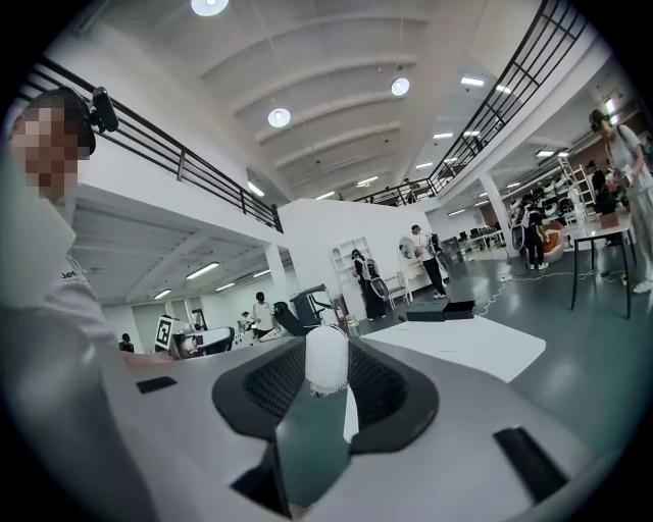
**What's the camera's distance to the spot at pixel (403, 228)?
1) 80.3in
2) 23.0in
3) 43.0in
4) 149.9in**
4

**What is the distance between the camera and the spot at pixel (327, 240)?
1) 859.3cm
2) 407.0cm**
2

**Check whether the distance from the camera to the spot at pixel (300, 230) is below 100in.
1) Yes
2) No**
2

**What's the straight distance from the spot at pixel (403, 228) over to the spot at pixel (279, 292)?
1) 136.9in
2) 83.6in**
1

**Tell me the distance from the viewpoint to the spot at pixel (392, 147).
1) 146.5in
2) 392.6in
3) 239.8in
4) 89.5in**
3

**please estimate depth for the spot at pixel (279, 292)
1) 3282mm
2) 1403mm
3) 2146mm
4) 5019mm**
1

